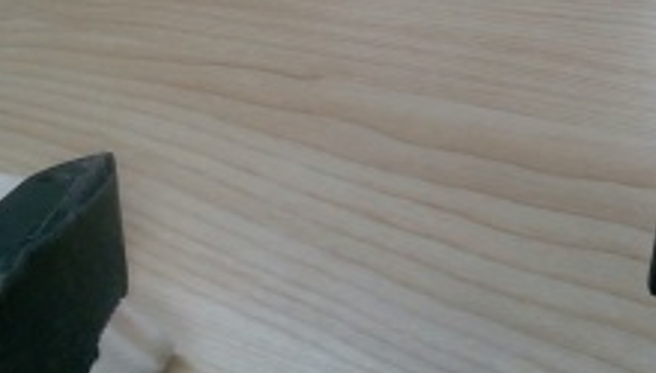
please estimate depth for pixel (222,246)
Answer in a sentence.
Pixel (222,246) appears at a camera distance of 7.0 in.
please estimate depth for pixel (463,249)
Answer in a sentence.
Pixel (463,249) appears at a camera distance of 6.4 in.
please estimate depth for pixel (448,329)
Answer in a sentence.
Pixel (448,329) appears at a camera distance of 5.9 in.
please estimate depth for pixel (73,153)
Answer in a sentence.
Pixel (73,153) appears at a camera distance of 8.5 in.
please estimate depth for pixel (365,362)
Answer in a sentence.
Pixel (365,362) appears at a camera distance of 5.8 in.
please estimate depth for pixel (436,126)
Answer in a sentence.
Pixel (436,126) appears at a camera distance of 7.4 in.
